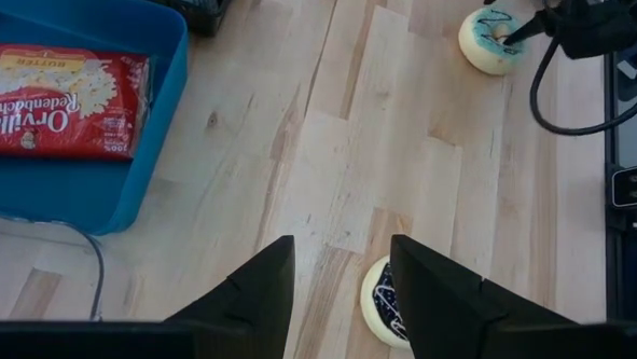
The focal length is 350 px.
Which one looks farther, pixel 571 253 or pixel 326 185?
pixel 571 253

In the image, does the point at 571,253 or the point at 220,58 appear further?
the point at 571,253

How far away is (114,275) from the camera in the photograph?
27.8cm

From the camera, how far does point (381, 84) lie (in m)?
0.38

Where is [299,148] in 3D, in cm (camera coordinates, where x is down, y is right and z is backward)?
(-3.0, -1.9, -34.2)

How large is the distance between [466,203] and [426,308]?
1.024 feet

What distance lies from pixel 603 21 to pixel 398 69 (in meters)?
0.18

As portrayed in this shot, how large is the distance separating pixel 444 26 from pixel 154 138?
35.3cm

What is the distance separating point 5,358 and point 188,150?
30.0 centimetres

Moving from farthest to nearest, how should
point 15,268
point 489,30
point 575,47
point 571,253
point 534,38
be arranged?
point 534,38
point 489,30
point 571,253
point 575,47
point 15,268

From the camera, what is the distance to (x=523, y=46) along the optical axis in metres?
0.40

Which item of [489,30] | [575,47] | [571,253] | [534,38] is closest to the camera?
[575,47]

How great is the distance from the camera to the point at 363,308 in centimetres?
30.1

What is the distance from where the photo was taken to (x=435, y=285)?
0.247 ft

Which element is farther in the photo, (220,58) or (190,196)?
(220,58)

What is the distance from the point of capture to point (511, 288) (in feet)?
1.15

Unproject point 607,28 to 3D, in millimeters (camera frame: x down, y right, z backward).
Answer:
(-132, 252, -308)

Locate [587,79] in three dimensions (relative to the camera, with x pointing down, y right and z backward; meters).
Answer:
(-0.129, 0.345, -0.451)

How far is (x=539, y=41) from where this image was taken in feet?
1.48

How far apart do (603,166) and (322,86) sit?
13.68 inches

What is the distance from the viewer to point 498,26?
1.326 ft

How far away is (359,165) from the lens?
0.35 m

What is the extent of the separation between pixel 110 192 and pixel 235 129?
0.397 feet
